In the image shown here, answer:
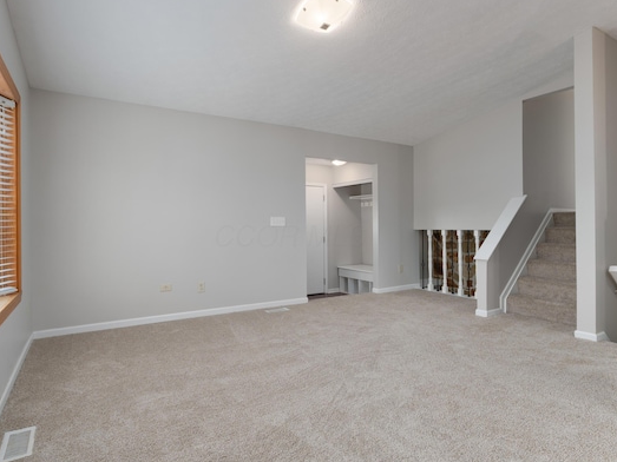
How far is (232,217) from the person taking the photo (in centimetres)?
438

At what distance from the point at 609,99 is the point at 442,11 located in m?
1.85

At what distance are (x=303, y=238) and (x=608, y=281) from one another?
311 centimetres

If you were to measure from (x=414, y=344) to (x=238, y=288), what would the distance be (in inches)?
83.9

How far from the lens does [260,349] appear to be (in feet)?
10.2

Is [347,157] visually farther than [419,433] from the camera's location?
Yes

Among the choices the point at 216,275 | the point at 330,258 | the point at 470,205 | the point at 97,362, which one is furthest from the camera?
the point at 330,258

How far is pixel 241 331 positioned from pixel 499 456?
2431mm

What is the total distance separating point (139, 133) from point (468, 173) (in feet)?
13.7

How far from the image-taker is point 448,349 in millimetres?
3113

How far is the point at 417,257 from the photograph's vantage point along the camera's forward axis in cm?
606

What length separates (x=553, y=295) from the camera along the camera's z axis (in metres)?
4.19

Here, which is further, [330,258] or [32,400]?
[330,258]

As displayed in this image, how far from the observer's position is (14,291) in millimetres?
2534

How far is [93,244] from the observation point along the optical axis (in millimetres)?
3581

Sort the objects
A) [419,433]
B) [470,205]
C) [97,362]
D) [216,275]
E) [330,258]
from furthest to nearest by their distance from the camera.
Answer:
[330,258] → [470,205] → [216,275] → [97,362] → [419,433]

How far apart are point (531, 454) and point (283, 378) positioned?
140cm

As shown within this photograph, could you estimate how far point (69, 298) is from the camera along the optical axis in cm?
348

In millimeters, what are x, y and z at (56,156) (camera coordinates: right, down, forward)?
(-2368, -702, 3413)

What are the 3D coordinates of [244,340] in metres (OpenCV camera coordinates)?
(-0.58, 0.98, 3.34)

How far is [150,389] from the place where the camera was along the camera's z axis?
2.32 m

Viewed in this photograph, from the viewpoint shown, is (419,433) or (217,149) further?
(217,149)

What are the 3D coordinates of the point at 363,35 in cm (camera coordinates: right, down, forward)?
(44, -158, 308)
